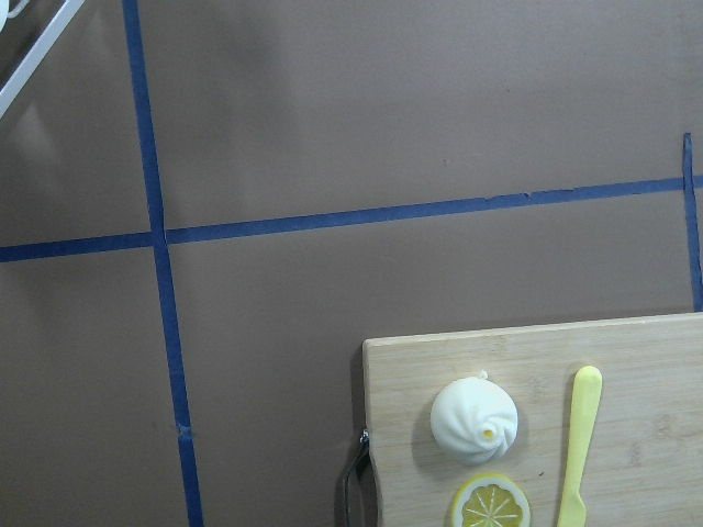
From this vantage point, how far off is the point at (52, 41)?

33.2 cm

Depth estimate for the point at (510, 119), please.

37.7 cm

What's the distance from my viewpoint to the point at (320, 30)?

35.6 cm

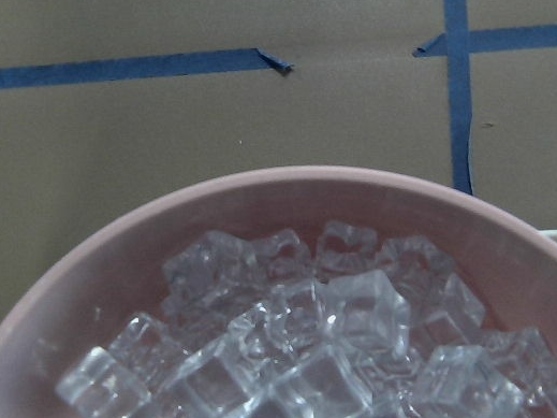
From this vantage point, how far off is the point at (205, 138)?

23.2 cm

Depth estimate for the point at (157, 62), please.

23.6 cm

What's the distance from my viewpoint to the point at (123, 128)?

23.6 cm

